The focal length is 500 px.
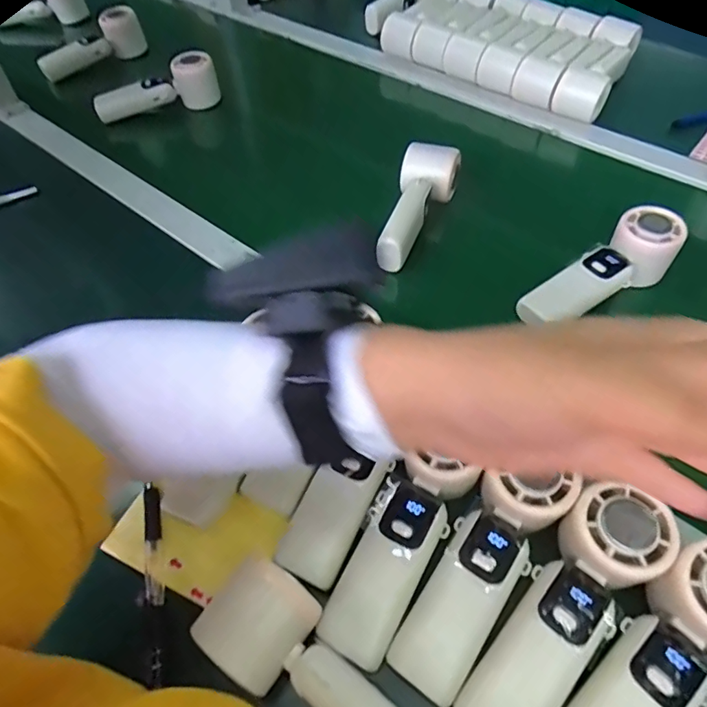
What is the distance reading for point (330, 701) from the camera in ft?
0.837

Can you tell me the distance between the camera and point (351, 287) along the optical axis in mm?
199

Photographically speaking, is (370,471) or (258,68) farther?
(258,68)

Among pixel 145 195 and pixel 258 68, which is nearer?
pixel 145 195

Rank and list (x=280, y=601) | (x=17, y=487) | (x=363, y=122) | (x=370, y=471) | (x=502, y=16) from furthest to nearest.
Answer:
(x=363, y=122)
(x=502, y=16)
(x=370, y=471)
(x=280, y=601)
(x=17, y=487)

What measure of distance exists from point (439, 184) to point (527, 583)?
0.386 metres

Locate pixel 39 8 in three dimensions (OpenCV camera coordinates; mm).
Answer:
(-468, -515, 749)

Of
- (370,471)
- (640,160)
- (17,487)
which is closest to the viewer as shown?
(17,487)

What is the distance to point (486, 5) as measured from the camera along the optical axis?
0.778m

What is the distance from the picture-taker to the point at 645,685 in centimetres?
26.1

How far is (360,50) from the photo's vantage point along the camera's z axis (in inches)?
29.27

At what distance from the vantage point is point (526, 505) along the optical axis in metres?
0.306

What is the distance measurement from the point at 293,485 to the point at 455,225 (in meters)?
0.642

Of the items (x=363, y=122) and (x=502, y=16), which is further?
(x=363, y=122)

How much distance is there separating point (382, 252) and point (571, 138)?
1.152ft

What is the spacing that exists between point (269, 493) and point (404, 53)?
66.8 cm

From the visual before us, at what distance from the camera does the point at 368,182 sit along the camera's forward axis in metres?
1.438

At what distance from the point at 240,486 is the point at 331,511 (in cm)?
6.8

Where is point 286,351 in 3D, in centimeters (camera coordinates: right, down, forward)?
(-2.8, -0.1, 20.9)

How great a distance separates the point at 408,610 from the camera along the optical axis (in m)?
0.299

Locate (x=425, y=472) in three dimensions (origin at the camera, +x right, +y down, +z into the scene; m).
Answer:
(0.046, 0.076, 0.320)

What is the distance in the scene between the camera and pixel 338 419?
0.665 ft
